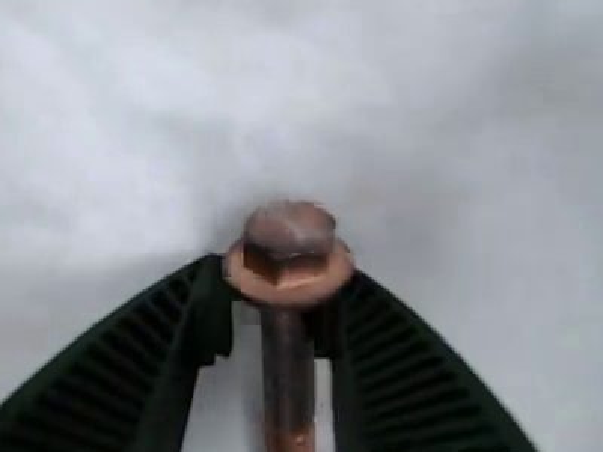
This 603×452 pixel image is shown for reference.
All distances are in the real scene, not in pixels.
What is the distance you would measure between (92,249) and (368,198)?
5.0 cm

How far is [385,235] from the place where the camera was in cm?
12.6

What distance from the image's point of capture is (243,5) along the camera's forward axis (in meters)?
0.102

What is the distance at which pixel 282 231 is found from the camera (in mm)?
115

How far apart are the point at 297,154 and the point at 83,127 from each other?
3.6 centimetres

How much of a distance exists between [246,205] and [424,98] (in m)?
0.036

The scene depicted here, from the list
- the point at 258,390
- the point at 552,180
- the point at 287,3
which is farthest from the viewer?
the point at 258,390

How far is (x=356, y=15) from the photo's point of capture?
0.105 m

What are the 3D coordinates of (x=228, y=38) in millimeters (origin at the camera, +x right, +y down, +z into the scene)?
(-11, -29, 104)

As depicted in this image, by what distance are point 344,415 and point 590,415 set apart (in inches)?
3.18

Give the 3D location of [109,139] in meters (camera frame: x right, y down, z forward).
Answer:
(-0.032, -0.014, 0.111)

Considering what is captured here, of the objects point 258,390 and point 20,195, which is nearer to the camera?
point 20,195

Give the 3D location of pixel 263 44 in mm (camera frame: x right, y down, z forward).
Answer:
(-6, -29, 105)

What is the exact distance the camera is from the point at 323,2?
103mm

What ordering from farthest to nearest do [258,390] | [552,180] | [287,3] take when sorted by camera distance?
[258,390] → [552,180] → [287,3]

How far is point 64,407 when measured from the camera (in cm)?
9.3

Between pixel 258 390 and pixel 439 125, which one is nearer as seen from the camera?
pixel 439 125

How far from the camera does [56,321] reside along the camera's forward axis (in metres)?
0.129

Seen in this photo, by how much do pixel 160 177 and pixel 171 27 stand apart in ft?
0.086

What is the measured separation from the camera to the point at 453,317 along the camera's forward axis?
5.40 inches

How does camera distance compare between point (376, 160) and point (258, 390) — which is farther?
point (258, 390)

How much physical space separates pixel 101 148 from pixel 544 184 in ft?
0.254

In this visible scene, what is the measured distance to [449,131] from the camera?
0.381 ft
